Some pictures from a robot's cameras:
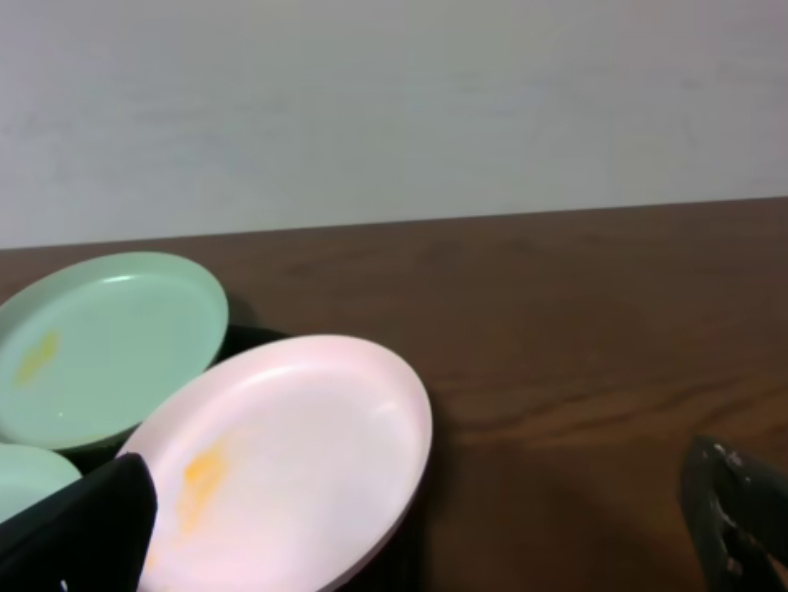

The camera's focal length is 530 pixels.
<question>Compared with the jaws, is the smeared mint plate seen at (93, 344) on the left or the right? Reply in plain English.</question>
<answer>That's left.</answer>
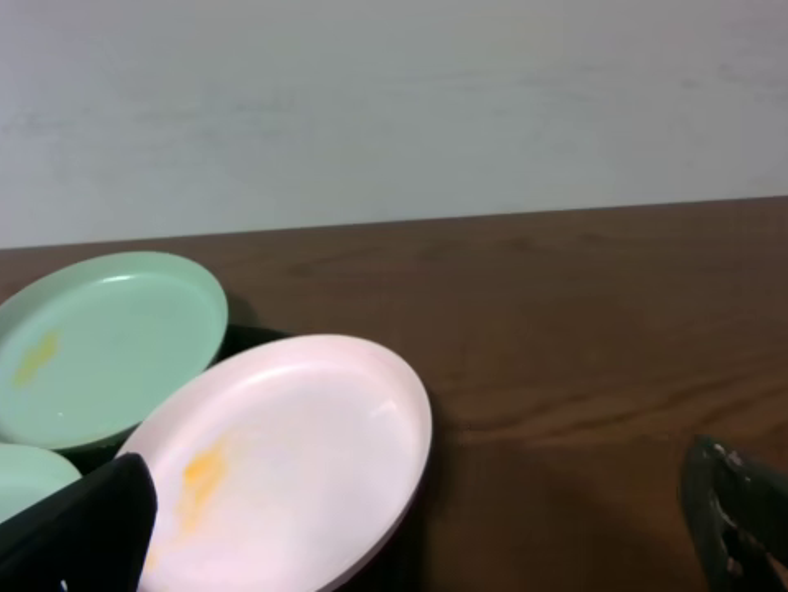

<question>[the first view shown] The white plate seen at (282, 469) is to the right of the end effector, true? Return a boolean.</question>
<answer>false</answer>
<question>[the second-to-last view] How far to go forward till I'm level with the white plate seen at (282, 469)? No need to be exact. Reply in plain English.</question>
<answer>Close to 6 inches.</answer>
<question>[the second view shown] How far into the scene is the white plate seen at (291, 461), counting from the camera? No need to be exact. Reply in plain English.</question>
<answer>Close to 12 inches.</answer>
